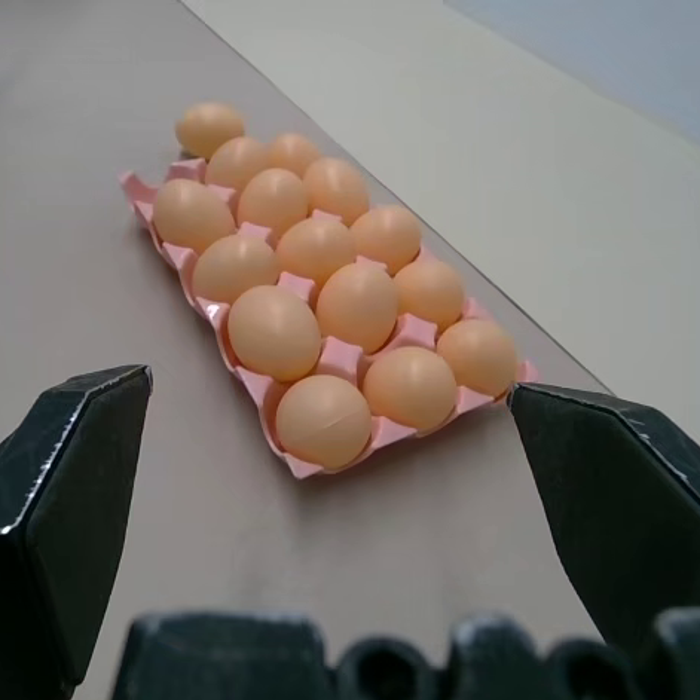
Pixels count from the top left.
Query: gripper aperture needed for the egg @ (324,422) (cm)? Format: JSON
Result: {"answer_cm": 3.9}
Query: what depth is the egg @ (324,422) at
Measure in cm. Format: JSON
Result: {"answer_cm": 23.2}
